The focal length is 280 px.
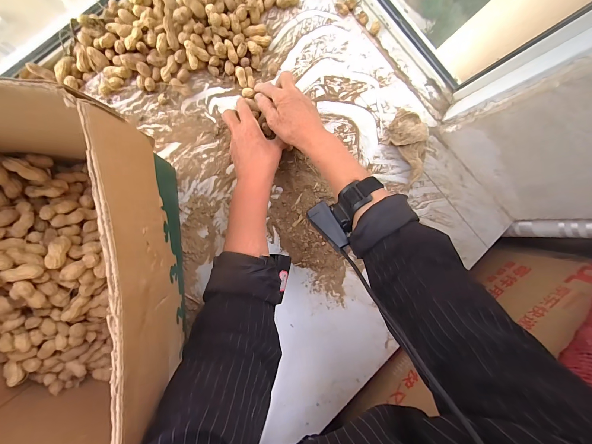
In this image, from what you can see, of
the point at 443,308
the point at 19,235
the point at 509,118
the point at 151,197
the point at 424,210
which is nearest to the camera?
the point at 443,308

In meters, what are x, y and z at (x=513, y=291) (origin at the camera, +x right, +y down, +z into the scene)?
(0.395, 0.126, 0.503)

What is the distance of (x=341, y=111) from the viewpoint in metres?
0.50

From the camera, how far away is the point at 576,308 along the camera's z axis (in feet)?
1.38

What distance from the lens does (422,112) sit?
514 millimetres

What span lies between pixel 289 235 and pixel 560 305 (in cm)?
44.3

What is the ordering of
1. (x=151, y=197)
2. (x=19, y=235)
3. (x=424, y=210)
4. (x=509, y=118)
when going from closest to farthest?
(x=151, y=197), (x=19, y=235), (x=509, y=118), (x=424, y=210)

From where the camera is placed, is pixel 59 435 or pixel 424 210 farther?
pixel 424 210

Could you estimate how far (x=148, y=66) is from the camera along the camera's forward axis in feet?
1.40

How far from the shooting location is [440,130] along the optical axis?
519mm

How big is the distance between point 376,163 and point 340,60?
0.631ft

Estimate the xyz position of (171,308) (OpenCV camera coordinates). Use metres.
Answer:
(-0.147, 0.102, 0.329)

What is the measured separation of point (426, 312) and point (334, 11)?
0.51 metres

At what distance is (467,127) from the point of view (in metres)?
0.46

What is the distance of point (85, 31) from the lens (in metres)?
0.41

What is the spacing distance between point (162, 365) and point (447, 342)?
0.27 m

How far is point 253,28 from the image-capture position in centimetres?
45.0

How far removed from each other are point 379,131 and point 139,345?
1.563 feet

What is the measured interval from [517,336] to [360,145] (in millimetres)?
366

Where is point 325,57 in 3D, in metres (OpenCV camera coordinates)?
(0.052, -0.288, 0.488)

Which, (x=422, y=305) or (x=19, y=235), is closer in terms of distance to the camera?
(x=422, y=305)

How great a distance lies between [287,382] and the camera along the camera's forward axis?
0.49 m

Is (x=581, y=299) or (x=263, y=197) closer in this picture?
(x=263, y=197)
